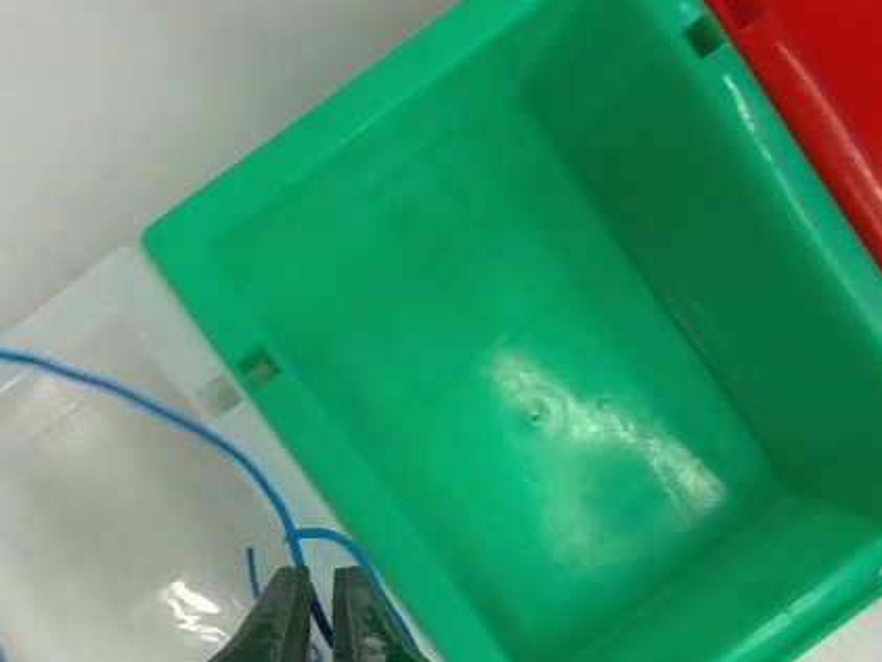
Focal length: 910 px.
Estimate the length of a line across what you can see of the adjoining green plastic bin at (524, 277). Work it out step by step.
Actual size ≈ 11.8 cm
Edge pixels: (353, 529), (822, 191)
Size in pixels = sqrt((822 - 353)^2 + (529 - 191)^2) = 578 px
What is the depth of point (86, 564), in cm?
25.6
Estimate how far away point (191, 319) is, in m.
0.178
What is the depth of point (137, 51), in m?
0.249
